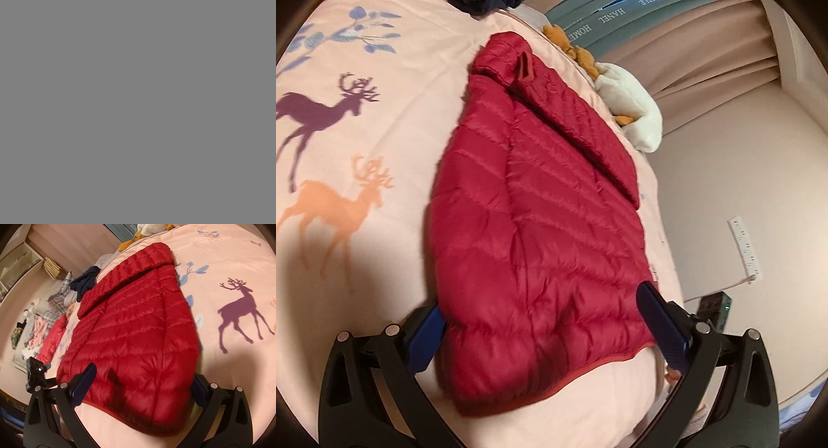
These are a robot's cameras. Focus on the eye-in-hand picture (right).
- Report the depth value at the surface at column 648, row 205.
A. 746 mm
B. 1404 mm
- A
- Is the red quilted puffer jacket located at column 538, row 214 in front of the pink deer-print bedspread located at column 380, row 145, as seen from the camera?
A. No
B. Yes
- A
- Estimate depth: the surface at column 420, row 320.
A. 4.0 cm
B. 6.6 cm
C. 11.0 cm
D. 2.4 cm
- B
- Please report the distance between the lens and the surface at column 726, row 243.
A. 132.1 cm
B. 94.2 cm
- B
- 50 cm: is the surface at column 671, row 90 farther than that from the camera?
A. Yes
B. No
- A
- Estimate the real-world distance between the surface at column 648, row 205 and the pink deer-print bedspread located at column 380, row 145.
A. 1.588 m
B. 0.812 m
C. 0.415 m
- B
